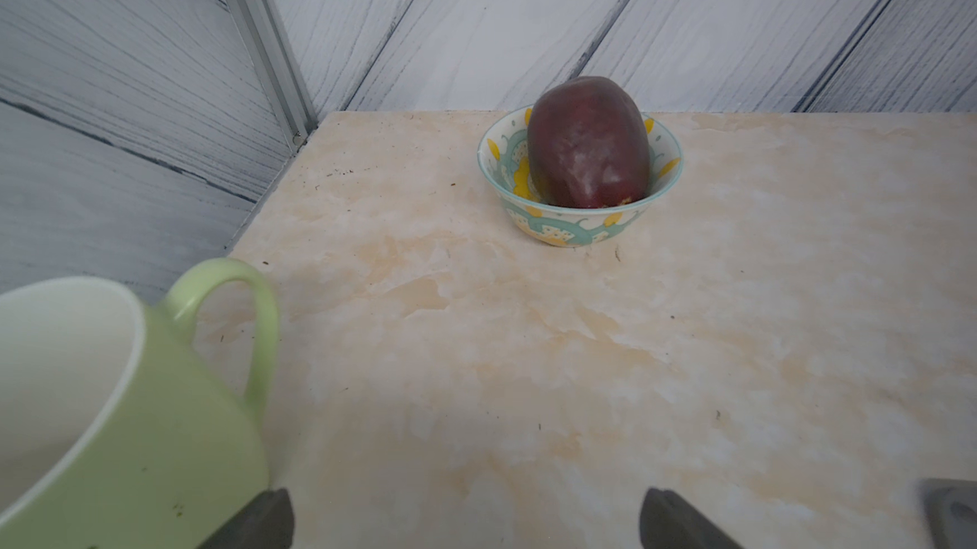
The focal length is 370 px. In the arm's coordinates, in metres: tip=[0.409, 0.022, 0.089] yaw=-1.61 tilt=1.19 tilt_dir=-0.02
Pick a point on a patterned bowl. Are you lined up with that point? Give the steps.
Patterned bowl: pixel (566, 228)
Spot straight below the gripper: (462, 544)
Error right in the picture: about 0.065 m
Error up in the picture: about 0.137 m
Picture right, in the arm's axes = (cos(yaw), sin(yaw)) = (cos(-1.61), sin(-1.61)) = (-0.039, -0.999)
Picture up, in the arm's axes = (-sin(yaw), cos(yaw)) = (0.999, -0.039)
Move = error right * picture right + error up * picture up = 0.065 * (-0.039, -0.999) + 0.137 * (0.999, -0.039) = (0.134, -0.070) m
Target = tip + move = (0.409, 0.022) + (0.134, -0.070) = (0.543, -0.048) m
Length of the move = sqrt(0.134^2 + (-0.070)^2) = 0.151 m
Lined up (within 0.02 m)? 0.151 >= 0.02, so no
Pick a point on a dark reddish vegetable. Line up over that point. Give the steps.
Dark reddish vegetable: pixel (588, 146)
Spot straight below the gripper: (462, 544)
Error right in the picture: about 0.075 m
Error up in the picture: about 0.158 m
Picture right, in the arm's axes = (cos(yaw), sin(yaw)) = (cos(-1.61), sin(-1.61)) = (-0.039, -0.999)
Picture up, in the arm's axes = (-sin(yaw), cos(yaw)) = (0.999, -0.039)
Move = error right * picture right + error up * picture up = 0.075 * (-0.039, -0.999) + 0.158 * (0.999, -0.039) = (0.155, -0.081) m
Target = tip + move = (0.409, 0.022) + (0.155, -0.081) = (0.564, -0.059) m
Length of the move = sqrt(0.155^2 + (-0.081)^2) = 0.175 m
Lined up to begin with (within 0.02 m)? 0.175 >= 0.02, so no
